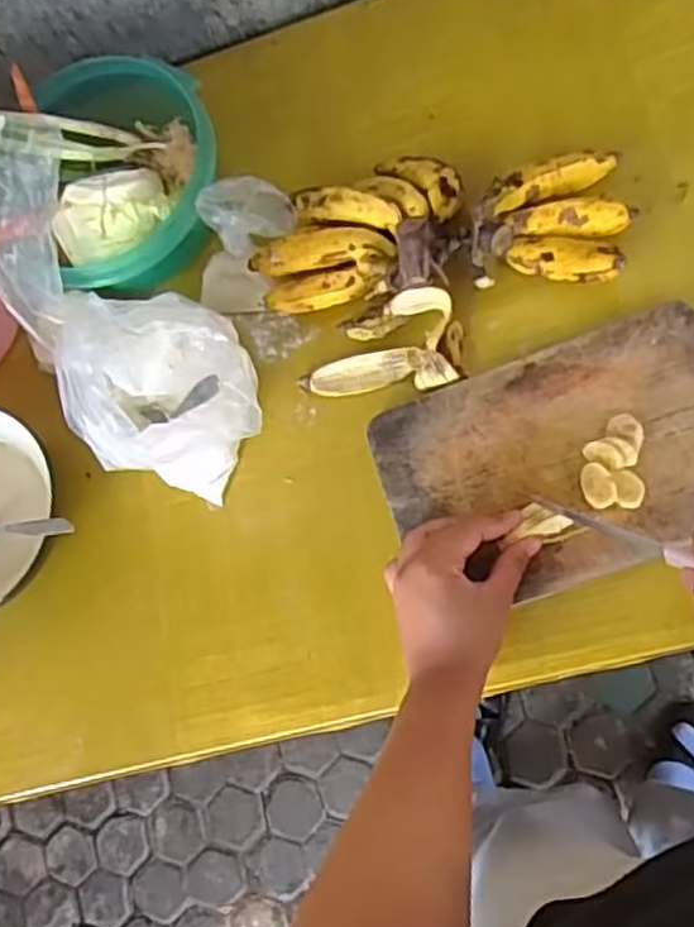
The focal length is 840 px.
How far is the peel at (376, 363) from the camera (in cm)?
64.9
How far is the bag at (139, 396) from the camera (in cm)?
62.1
